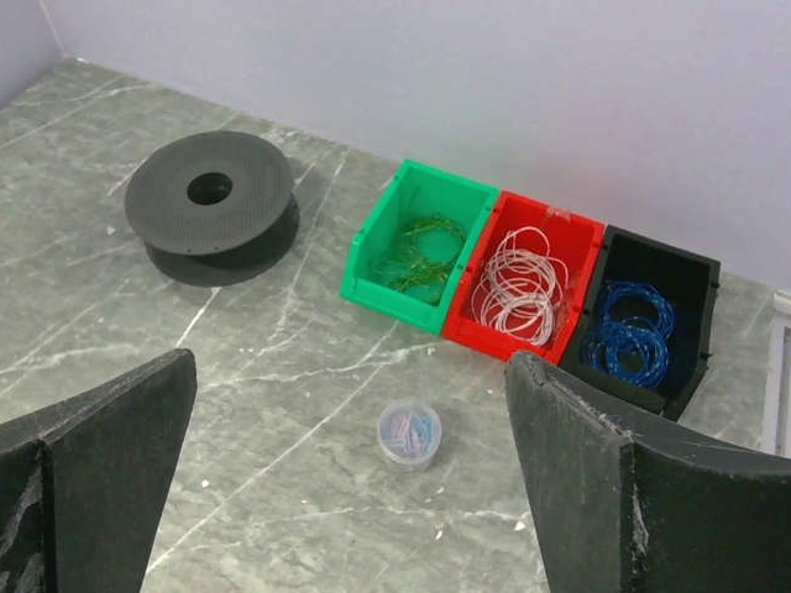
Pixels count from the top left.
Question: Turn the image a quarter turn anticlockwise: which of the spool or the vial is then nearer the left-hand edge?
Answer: the spool

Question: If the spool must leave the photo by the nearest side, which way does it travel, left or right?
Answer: left

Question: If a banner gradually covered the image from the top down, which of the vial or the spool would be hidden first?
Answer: the spool

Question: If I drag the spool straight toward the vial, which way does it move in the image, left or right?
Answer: right

